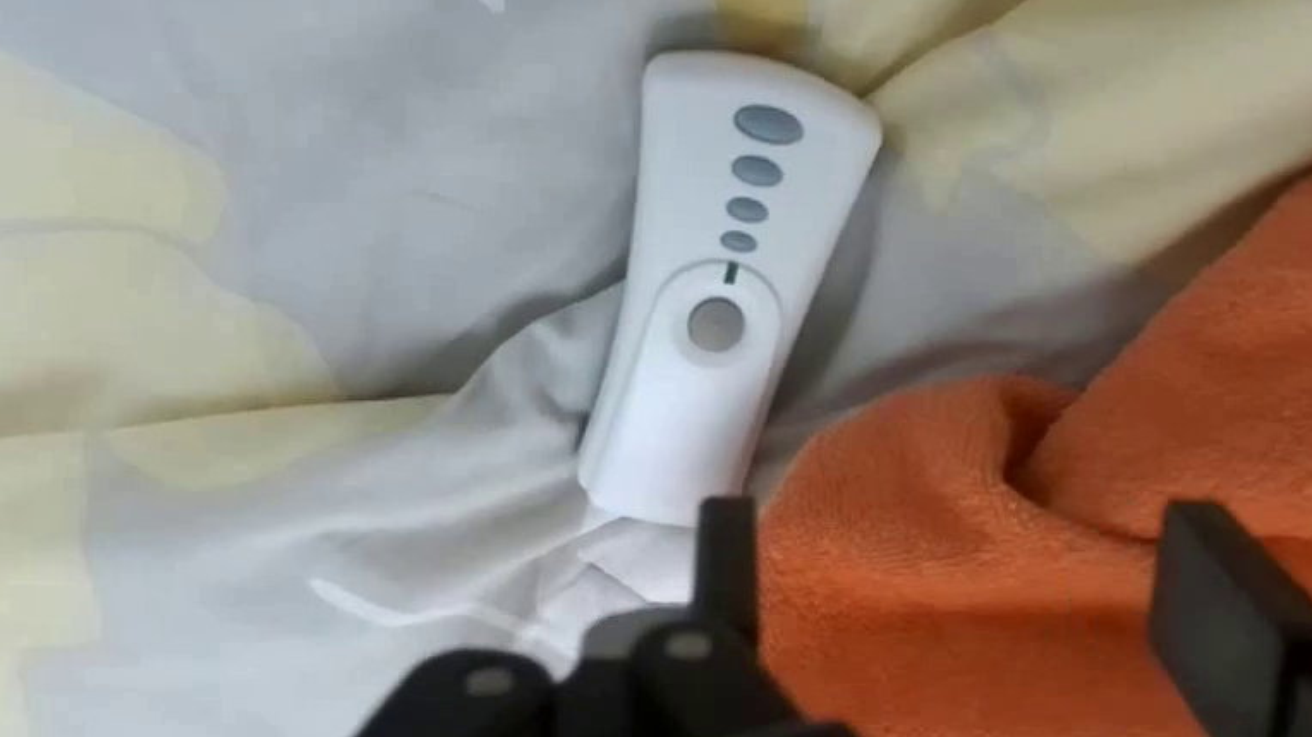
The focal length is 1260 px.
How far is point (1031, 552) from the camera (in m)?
0.276
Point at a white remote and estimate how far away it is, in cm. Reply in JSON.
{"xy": [728, 289], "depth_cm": 32.5}
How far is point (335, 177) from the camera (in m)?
0.342
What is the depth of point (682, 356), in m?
0.331
